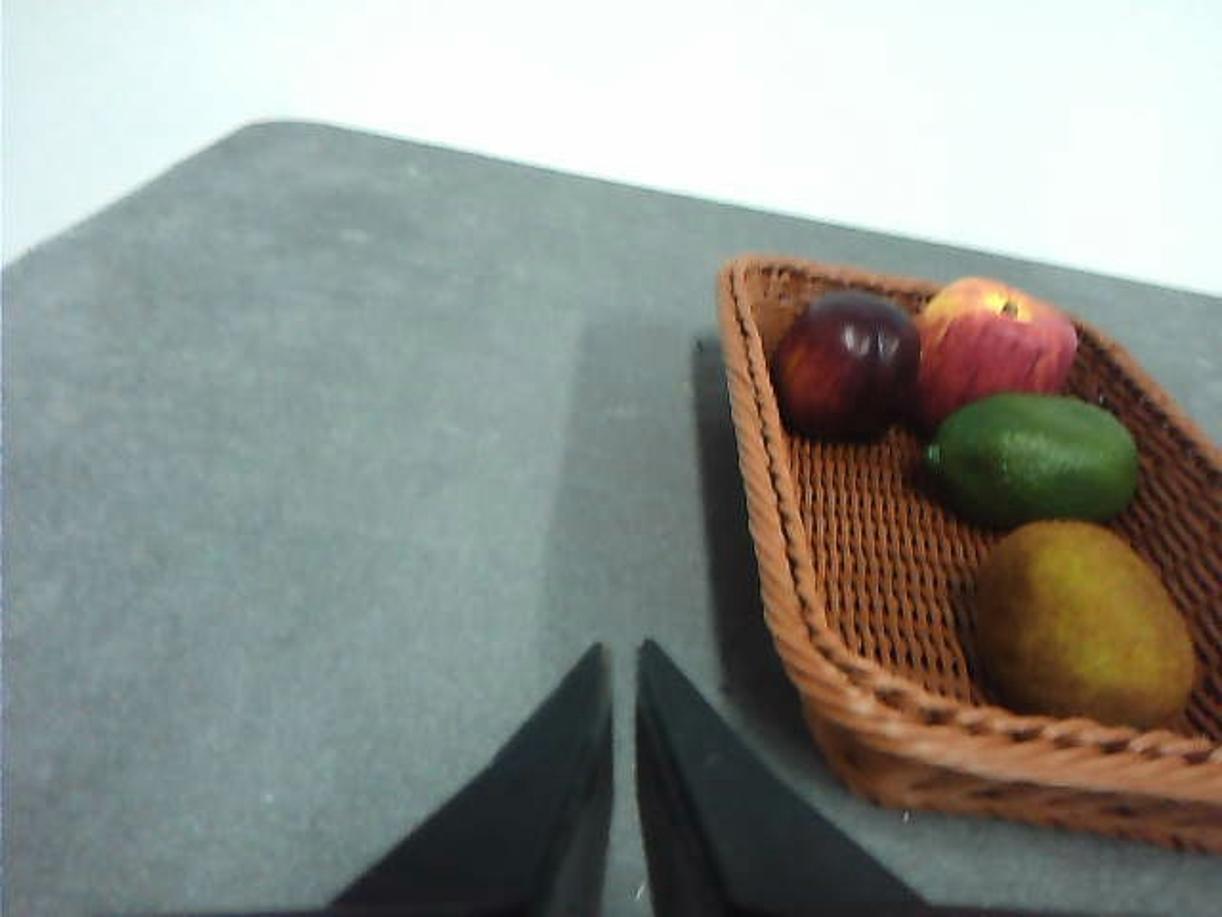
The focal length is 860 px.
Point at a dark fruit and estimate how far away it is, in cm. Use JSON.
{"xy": [846, 363], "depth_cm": 36.3}
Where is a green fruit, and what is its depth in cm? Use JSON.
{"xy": [1033, 457], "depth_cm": 33.0}
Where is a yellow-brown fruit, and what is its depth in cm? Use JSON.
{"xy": [1081, 623], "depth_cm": 25.0}
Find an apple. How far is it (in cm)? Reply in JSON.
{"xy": [995, 346], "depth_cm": 36.7}
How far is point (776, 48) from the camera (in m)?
0.633
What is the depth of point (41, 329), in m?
0.363
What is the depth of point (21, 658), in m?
0.232
